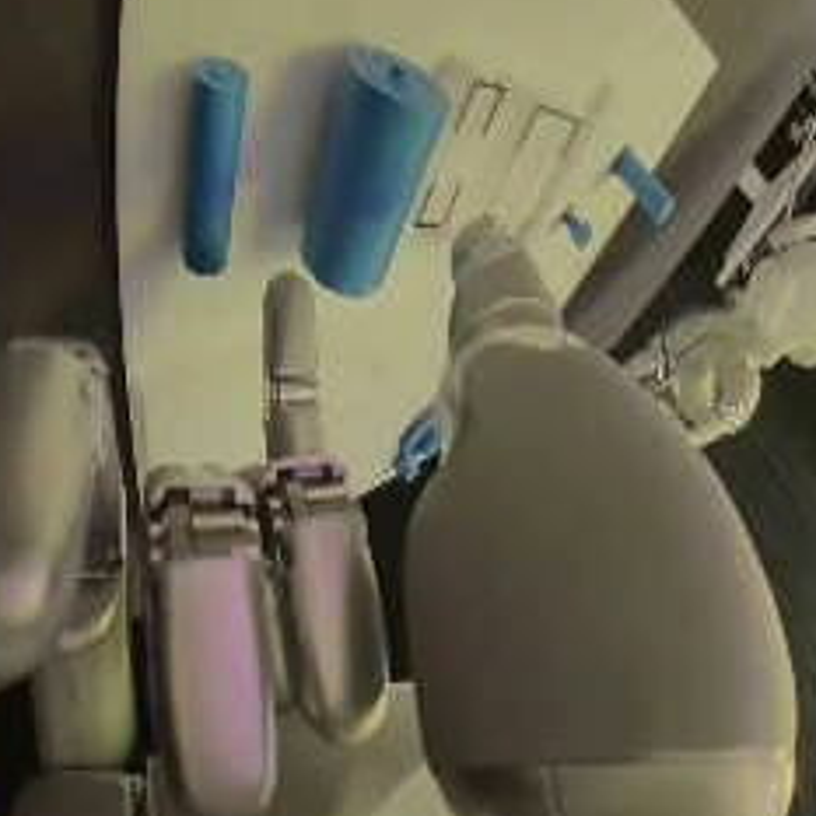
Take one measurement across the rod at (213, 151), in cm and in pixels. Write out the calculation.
Physical size ~ 4.9 cm
Edges: (204, 275), (220, 62)
Apparent size = sqrt((220 - 204)**2 + (275 - 62)**2) = 214 px
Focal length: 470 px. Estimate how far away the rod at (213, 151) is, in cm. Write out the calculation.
Distance from the camera = focal length * physical size / apparent size = 470 * 4.9 / 214 = 10.8 cm
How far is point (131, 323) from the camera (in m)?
0.14
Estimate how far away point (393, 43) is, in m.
0.13
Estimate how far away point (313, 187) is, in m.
0.15
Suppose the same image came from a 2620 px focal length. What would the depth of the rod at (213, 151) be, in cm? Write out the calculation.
Distance from the camera = focal length * physical size / apparent size = 2620 * 4.9 / 214 = 60.0 cm
